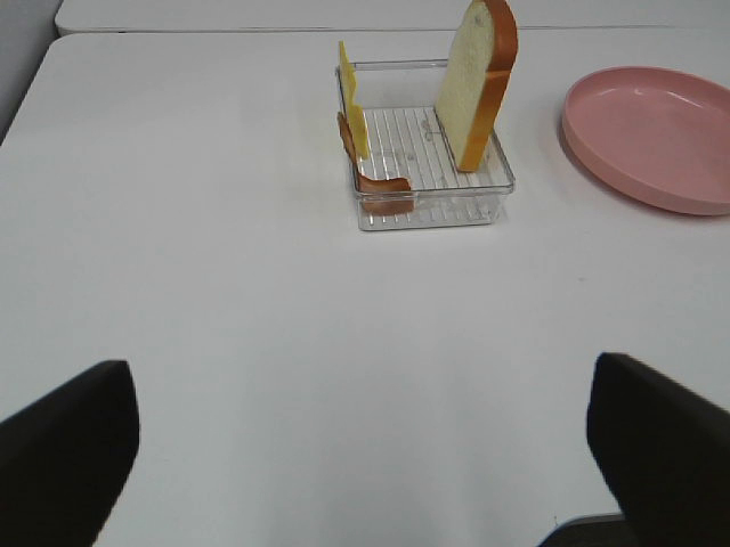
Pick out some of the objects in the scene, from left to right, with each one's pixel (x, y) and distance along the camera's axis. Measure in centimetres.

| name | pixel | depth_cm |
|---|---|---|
| yellow cheese slice | [354, 114] | 51.1 |
| bread slice | [484, 48] | 46.6 |
| pink plate | [660, 138] | 57.5 |

